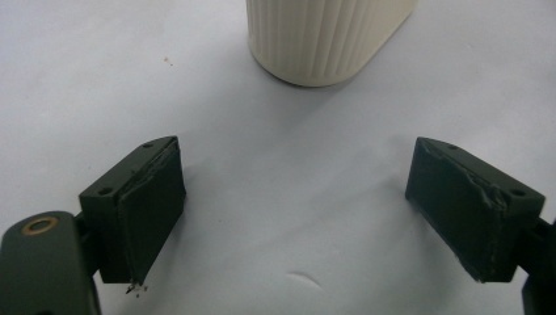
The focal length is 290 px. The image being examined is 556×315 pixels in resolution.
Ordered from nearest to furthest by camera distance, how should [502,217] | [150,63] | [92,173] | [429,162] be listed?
[502,217] → [429,162] → [92,173] → [150,63]

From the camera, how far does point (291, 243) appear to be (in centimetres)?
9.6

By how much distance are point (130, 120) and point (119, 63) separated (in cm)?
3.1

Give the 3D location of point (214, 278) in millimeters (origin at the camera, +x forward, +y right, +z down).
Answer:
(91, -21, 39)

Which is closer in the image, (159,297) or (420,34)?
(159,297)

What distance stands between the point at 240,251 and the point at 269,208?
0.69 inches

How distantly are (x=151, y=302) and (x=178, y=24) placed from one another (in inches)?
4.70

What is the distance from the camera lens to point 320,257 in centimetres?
9.5

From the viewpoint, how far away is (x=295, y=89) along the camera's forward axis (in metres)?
0.122

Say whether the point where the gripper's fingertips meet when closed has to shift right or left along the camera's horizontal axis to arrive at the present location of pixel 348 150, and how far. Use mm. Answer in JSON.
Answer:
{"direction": "right", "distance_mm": 17}

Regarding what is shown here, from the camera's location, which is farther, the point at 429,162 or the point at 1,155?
the point at 1,155

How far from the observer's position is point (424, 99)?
12.2cm

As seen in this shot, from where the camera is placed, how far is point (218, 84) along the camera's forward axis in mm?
122

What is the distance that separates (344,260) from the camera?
9.5 centimetres

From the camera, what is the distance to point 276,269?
93 mm

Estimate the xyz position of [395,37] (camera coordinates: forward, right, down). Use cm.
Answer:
(13.6, 5.6, -5.8)

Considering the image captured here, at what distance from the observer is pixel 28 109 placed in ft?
0.377

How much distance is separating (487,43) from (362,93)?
7.1cm

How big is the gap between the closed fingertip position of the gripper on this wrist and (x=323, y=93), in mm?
32

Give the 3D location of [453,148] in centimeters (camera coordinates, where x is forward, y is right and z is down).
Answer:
(8.3, 5.1, -0.3)

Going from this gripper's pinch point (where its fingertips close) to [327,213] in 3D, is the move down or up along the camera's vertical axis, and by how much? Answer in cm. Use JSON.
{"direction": "down", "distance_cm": 1.8}

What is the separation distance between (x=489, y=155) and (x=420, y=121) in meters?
0.029

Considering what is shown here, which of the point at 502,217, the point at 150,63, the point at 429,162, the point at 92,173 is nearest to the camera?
the point at 502,217

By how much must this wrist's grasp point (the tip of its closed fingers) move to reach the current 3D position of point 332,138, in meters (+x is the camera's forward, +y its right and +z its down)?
(0.001, 0.012, -0.010)

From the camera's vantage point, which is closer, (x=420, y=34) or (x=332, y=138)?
(x=332, y=138)

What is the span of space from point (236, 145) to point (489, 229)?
0.082m

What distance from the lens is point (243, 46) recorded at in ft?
0.429
